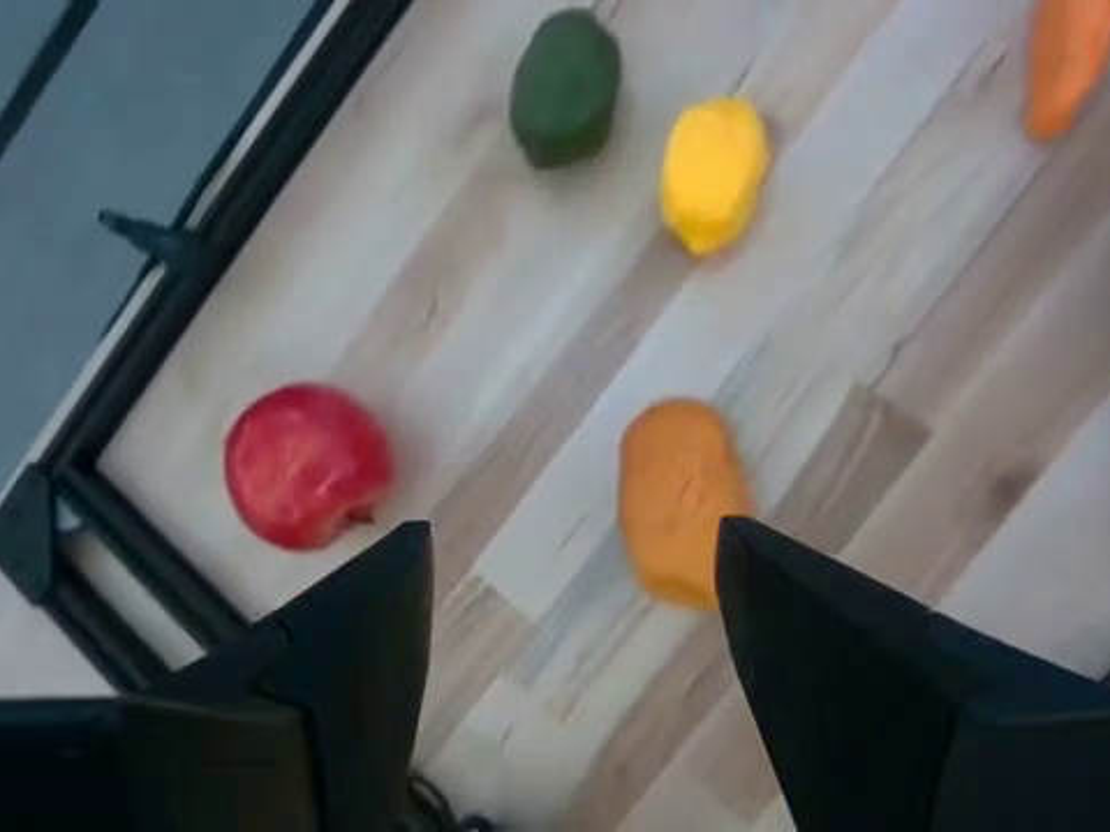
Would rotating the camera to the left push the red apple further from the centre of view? No.
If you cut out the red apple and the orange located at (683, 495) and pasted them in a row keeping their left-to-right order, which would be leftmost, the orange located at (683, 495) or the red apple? The red apple.
